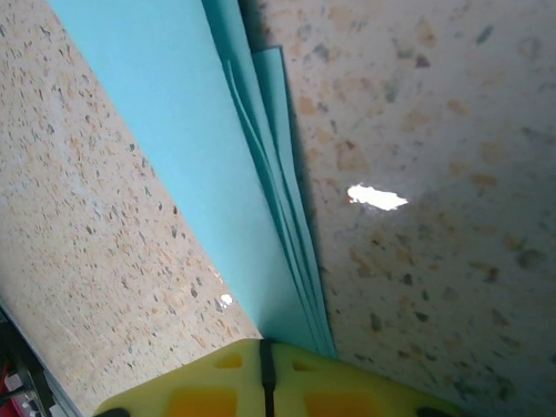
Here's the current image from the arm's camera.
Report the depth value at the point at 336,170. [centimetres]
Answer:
Depth: 6.4 centimetres.
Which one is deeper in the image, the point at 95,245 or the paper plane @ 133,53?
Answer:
The point at 95,245 is the farther one.
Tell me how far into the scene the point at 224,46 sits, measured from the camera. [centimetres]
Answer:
Estimated at 6.5 centimetres.
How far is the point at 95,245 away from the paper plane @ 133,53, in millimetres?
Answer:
Roughly 94 millimetres in a straight line.
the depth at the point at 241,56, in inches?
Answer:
Depth: 2.5 inches.
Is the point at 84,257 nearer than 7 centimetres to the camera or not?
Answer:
no
